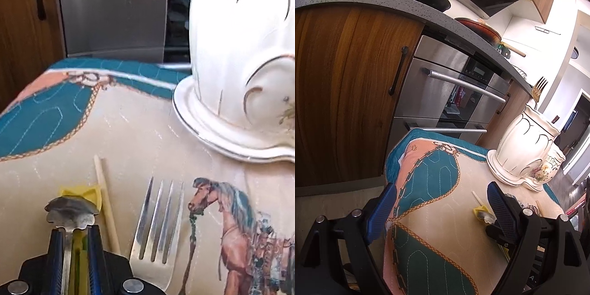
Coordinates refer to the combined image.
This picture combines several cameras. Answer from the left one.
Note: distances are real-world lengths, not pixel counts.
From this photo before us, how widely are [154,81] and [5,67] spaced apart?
33.8cm

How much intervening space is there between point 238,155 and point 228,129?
1.8 cm

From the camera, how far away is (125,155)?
0.572 feet

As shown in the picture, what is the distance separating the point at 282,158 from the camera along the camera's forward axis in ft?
0.54

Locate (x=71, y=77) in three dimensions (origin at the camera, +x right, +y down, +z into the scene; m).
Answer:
(-0.069, -0.067, 0.233)

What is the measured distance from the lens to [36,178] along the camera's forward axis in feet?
0.50

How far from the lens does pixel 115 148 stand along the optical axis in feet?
0.58

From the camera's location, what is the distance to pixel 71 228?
12.1 centimetres

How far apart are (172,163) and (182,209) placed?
0.116 ft

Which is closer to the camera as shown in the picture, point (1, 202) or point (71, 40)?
point (1, 202)

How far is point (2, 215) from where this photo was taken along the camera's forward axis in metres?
0.13

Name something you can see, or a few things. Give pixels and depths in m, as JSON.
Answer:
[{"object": "white ceramic utensil holder", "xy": [268, 31], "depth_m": 0.108}, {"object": "silver utensil handle", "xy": [71, 211], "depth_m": 0.126}, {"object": "silver fork", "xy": [155, 227], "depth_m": 0.139}]

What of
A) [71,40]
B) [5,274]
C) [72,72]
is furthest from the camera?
[71,40]

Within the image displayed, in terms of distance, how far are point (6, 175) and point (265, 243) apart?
0.17 metres

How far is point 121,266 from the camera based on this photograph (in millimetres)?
89

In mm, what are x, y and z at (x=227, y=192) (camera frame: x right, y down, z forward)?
(53, 27, 162)

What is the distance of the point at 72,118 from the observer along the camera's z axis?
0.19 m

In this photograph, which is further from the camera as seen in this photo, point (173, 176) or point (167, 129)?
point (167, 129)
